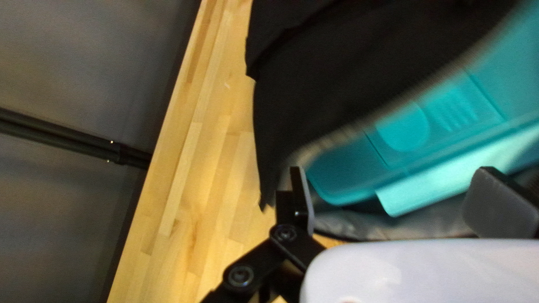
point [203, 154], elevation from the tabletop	0.000 m
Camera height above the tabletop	0.348 m
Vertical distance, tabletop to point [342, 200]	0.097 m
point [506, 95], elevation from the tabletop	0.098 m
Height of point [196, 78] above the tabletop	0.000 m
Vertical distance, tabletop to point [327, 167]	0.100 m
